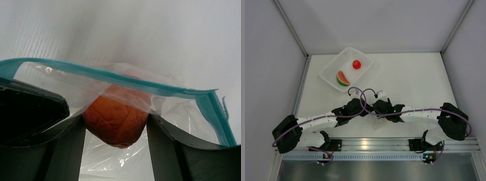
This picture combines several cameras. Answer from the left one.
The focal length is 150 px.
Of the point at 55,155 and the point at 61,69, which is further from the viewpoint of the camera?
the point at 61,69

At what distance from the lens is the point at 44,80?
18.7cm

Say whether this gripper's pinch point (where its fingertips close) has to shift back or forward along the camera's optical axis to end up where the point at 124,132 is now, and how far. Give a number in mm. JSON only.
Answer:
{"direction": "back", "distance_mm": 41}

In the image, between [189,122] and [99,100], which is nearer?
[99,100]

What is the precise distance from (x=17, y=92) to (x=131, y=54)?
0.14m

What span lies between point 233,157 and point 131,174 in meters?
0.20

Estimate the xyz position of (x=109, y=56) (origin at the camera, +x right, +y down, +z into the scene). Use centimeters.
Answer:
(-1.4, -4.4, 18.8)

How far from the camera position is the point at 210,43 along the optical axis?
0.19m

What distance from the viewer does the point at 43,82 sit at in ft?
0.61

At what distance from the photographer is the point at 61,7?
0.18 metres

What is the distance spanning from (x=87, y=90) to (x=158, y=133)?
11.2cm

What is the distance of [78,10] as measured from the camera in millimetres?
179

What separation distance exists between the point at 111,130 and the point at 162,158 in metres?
0.04

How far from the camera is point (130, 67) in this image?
189 millimetres

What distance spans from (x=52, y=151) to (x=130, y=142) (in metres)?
0.06

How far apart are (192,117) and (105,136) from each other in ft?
0.48

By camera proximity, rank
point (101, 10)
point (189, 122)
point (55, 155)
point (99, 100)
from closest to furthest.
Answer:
point (55, 155), point (99, 100), point (101, 10), point (189, 122)

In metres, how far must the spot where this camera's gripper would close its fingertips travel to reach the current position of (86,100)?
0.06

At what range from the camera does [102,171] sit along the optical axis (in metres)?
0.21

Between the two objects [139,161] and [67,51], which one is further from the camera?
[139,161]

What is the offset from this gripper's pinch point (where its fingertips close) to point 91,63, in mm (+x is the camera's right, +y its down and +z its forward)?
(-33, -55, 39)

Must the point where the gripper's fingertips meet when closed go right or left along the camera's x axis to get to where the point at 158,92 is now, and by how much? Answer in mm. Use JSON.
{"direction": "right", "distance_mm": 54}

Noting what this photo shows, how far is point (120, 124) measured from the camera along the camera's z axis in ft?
0.35

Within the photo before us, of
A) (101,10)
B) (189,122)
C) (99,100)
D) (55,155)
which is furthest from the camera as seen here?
(189,122)

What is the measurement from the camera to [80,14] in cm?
17.9

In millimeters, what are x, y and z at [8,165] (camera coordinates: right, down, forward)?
(-36, 24, 47)

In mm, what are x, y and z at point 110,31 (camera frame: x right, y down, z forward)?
(-13, -76, 184)
